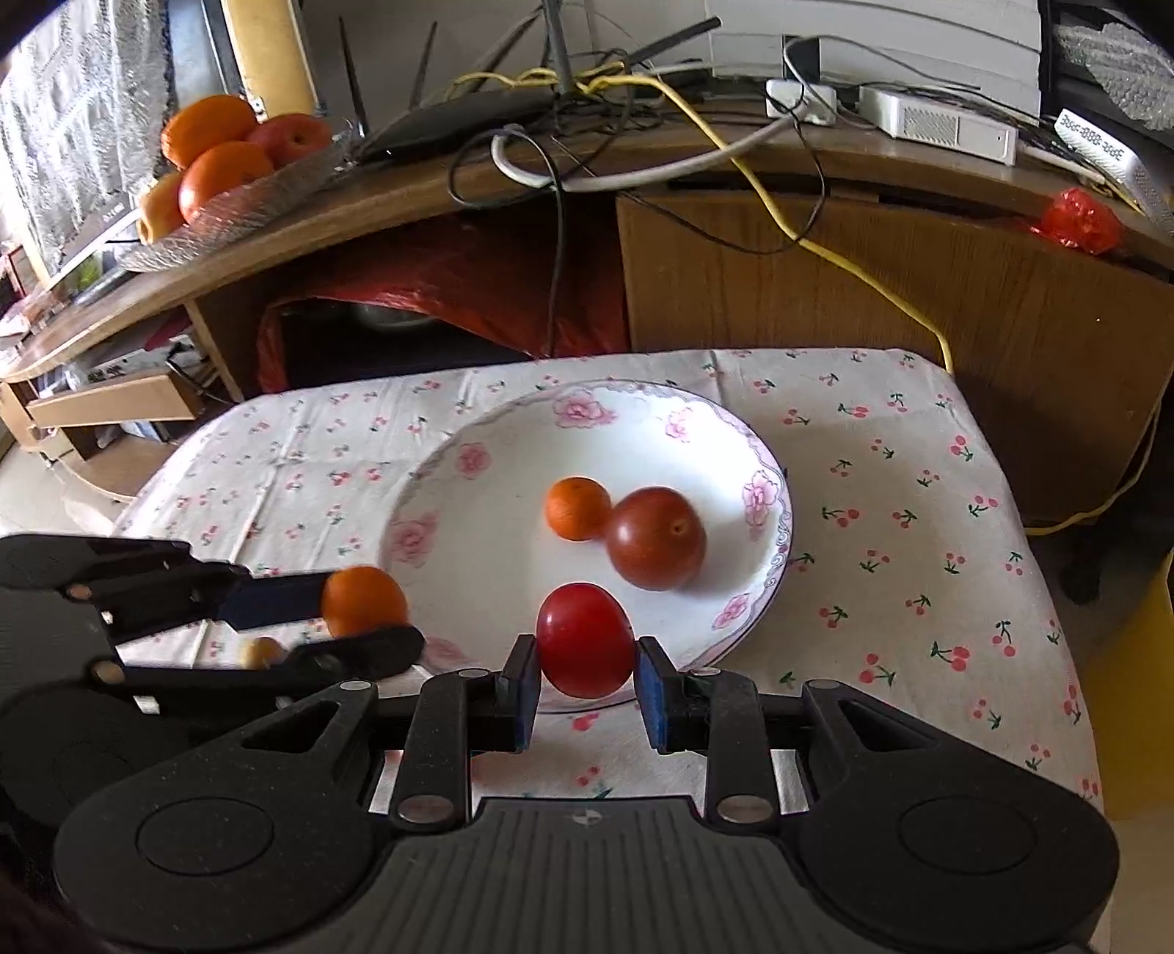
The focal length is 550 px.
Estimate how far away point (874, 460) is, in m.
0.261
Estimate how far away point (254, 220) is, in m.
0.321
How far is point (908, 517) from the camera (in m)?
0.233
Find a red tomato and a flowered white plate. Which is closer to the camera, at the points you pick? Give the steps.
Red tomato: pixel (585, 630), depth: about 13.8 cm
Flowered white plate: pixel (470, 548), depth: about 26.1 cm
Compare the depths: 13.8 < 26.1
Answer: red tomato
